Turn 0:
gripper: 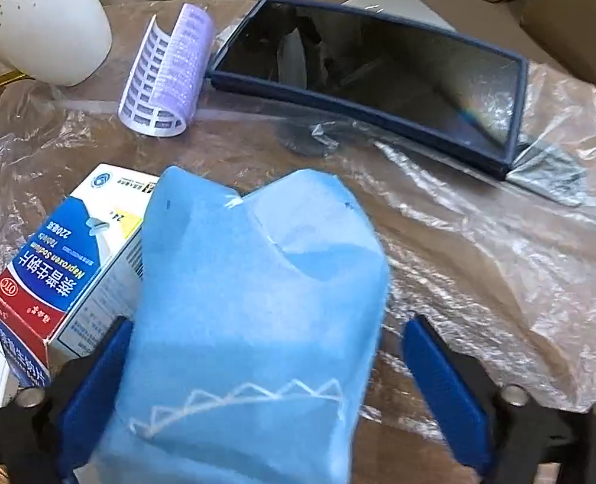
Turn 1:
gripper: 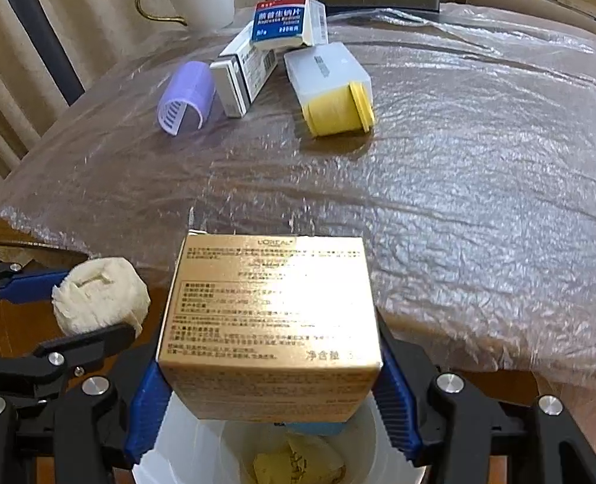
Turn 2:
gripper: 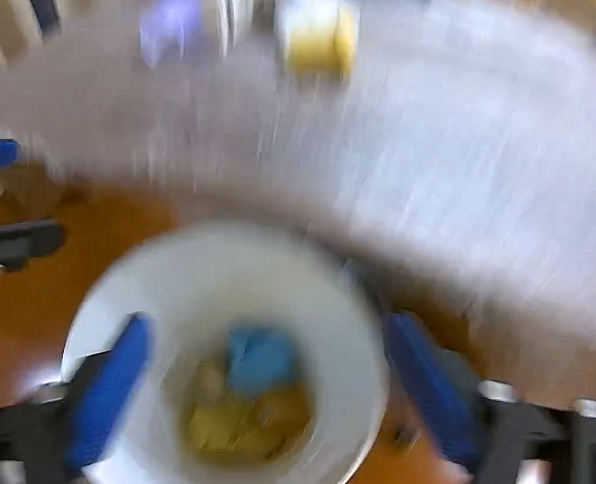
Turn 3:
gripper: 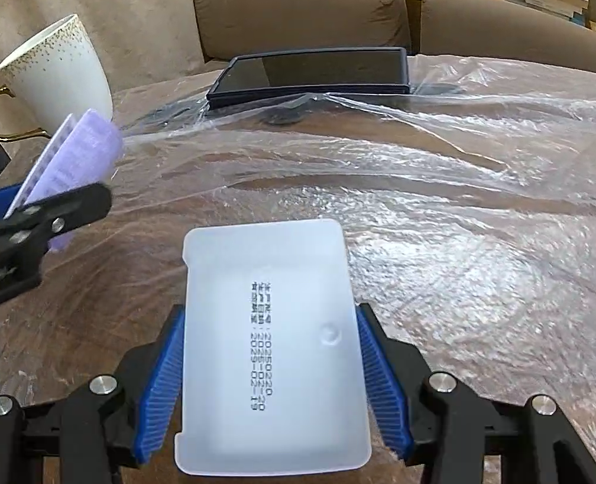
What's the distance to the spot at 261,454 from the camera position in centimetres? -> The camera is 8.0 cm from the spot at 261,454.
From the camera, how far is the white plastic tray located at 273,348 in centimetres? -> Estimated at 9.1 cm.
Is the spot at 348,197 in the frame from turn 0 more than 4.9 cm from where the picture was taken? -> yes
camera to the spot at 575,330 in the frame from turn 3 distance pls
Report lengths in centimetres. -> Roughly 12.9 cm.
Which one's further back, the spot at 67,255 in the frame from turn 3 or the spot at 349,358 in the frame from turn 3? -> The spot at 67,255 in the frame from turn 3 lies farther out.
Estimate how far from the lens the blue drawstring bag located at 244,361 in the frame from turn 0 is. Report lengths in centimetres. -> It's about 8.2 cm away.
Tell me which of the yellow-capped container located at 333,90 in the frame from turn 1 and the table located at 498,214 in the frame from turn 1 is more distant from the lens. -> I think the yellow-capped container.
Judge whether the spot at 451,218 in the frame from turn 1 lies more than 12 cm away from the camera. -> yes
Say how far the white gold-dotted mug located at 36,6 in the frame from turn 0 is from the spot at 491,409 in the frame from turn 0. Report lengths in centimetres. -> 28.5 cm or so.
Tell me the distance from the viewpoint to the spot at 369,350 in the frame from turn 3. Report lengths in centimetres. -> 8.9 cm, roughly.
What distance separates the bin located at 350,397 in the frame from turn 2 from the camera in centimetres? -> I'd estimate 30.7 cm.
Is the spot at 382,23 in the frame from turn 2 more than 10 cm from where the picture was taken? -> yes
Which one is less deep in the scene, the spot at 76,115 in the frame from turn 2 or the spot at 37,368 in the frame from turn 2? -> The spot at 76,115 in the frame from turn 2 sits closer.
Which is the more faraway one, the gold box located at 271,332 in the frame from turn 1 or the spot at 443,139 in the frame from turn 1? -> The spot at 443,139 in the frame from turn 1 is further away.
